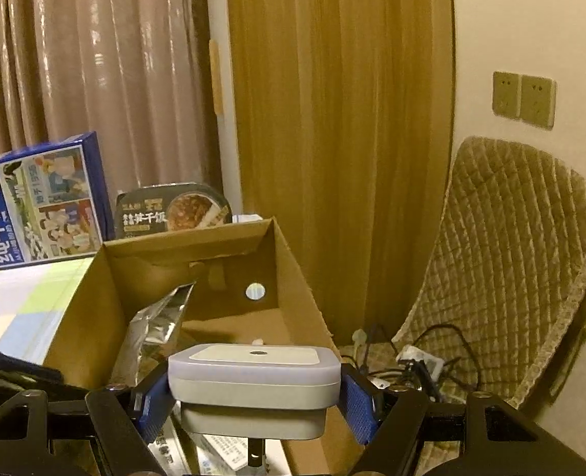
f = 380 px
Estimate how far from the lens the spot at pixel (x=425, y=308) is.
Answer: 85.0 centimetres from the camera.
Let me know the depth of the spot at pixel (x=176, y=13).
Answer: 123.8 centimetres, roughly.
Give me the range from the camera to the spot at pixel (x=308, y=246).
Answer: Depth: 85.8 centimetres.
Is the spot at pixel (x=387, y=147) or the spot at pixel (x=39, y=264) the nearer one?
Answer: The spot at pixel (x=39, y=264) is in front.
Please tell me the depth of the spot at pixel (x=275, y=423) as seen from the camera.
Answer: Estimated at 10.9 centimetres.
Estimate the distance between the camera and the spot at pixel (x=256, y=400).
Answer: 10.4 centimetres from the camera.
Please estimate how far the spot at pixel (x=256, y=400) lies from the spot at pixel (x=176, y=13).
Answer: roughly 151.5 centimetres
